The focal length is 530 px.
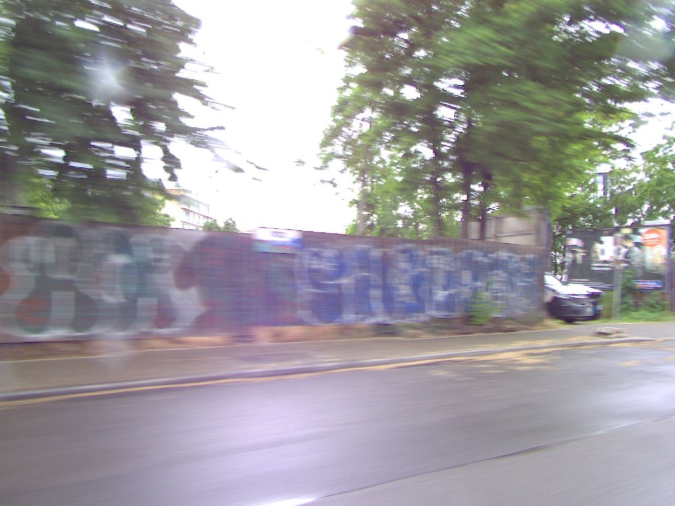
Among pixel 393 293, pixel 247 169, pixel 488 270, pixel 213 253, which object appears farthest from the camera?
pixel 488 270

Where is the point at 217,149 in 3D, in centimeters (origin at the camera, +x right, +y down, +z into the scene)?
(-257, -212, 1121)

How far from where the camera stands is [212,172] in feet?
35.1

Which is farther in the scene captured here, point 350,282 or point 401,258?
point 401,258

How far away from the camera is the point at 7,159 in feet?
23.6

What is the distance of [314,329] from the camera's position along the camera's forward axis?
39.1ft

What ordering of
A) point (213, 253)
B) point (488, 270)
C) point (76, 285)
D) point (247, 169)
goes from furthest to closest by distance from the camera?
point (488, 270) > point (247, 169) > point (213, 253) > point (76, 285)

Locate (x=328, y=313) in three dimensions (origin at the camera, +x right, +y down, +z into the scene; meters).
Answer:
(-0.23, 1.34, 12.38)

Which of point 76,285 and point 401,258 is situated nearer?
point 76,285

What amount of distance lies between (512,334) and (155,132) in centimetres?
870

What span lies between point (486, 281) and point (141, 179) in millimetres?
10074

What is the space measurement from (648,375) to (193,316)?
7.59 m

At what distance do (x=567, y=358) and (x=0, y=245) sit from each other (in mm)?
9690

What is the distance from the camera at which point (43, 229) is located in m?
8.60

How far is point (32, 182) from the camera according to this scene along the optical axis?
1003 centimetres

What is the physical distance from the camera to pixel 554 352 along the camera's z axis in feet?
33.4

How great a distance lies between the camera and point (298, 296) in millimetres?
11856

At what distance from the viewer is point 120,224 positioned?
30.9ft

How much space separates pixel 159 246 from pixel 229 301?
1823 mm

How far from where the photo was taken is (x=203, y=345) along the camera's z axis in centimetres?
882

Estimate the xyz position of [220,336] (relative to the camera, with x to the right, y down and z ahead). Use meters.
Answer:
(-2.29, 1.57, 10.13)

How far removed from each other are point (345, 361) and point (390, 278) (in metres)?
5.31

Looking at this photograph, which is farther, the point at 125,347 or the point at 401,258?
the point at 401,258
